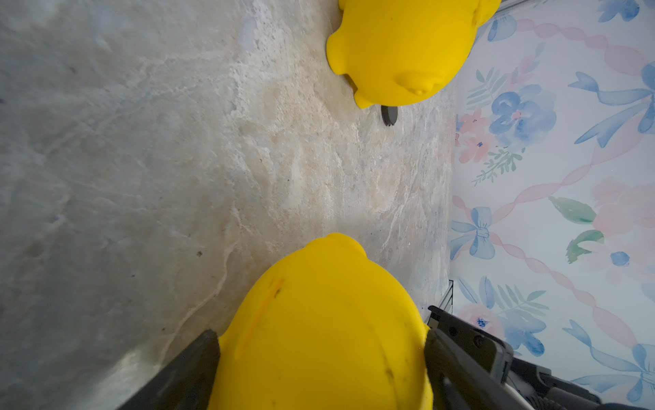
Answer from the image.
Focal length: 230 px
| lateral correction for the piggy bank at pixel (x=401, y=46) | right |
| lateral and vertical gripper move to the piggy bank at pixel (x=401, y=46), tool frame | right by 2.1in, up by 4.3in |
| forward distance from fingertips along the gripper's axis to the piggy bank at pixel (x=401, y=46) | 4.7in |
